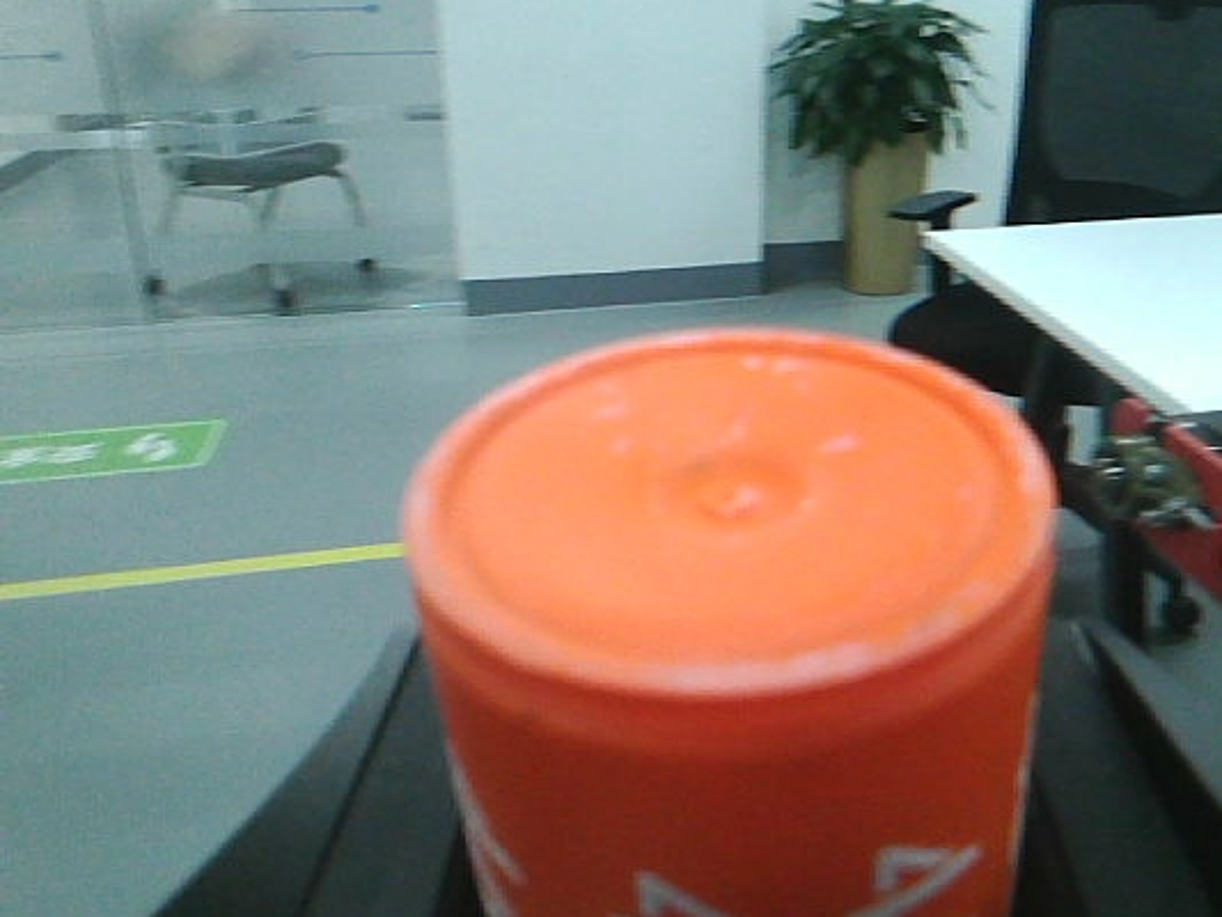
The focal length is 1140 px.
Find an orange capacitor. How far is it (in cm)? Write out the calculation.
Location: (730, 569)
Edge pixels: (427, 652), (1037, 652)
Size in the image = 1037 - 427 = 610 px
Physical size ≈ 4.2 cm
Depth = focal length * physical size / size in the image = 1140 * 4.2 / 610 = 7.8 cm
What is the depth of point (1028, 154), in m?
2.40
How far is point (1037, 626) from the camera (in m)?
0.08
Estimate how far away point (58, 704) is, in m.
1.89
